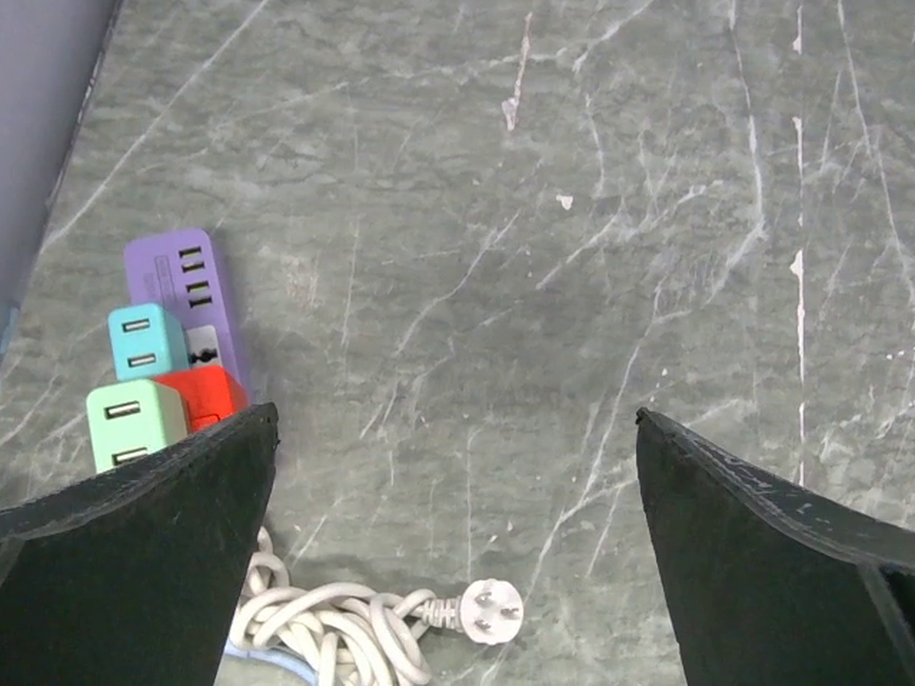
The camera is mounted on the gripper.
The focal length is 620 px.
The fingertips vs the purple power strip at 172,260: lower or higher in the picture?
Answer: In the picture, the fingertips appear lower than the purple power strip at 172,260.
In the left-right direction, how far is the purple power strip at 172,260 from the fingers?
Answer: Probably 17.6 cm left.
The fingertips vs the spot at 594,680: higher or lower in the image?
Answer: The fingertips are higher in the image.
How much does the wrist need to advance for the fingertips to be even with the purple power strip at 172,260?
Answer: 18.3 cm.
